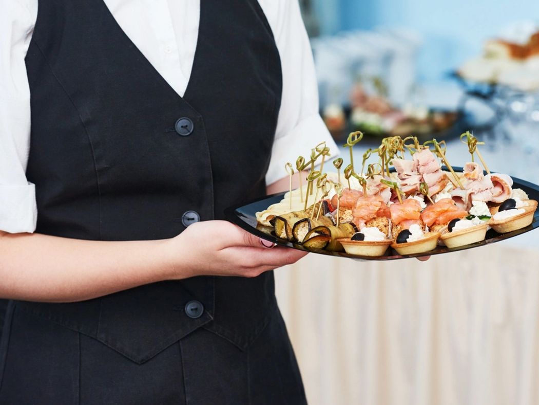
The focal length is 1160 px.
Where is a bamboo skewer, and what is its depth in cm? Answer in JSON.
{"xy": [444, 160], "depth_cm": 124.0}
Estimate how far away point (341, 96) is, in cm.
263.1
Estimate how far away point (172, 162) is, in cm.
122.5
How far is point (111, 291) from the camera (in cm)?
122.0
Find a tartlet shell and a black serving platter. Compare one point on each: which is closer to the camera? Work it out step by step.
Tartlet shell: pixel (366, 247), depth ≈ 111.8 cm
Black serving platter: pixel (533, 190), depth ≈ 123.3 cm
Comparison: 111.8 < 123.3
Closer: tartlet shell
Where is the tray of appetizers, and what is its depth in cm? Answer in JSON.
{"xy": [399, 203], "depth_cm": 121.3}
